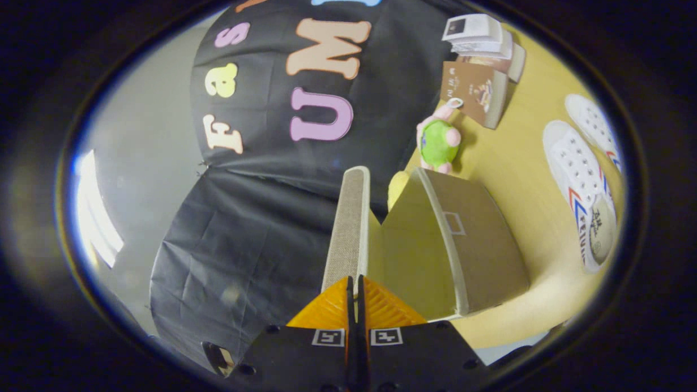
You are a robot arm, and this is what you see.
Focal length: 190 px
From where the picture was taken, the beige fabric storage box at column 477, row 243 is about 19 centimetres away.
The range offset of the brown book at column 473, row 92 beyond the spot at pixel column 509, row 156 is 4 centimetres.
Straight-line distance, the beige fabric storage box at column 477, row 243 to the spot at pixel column 487, row 128: 31 centimetres.
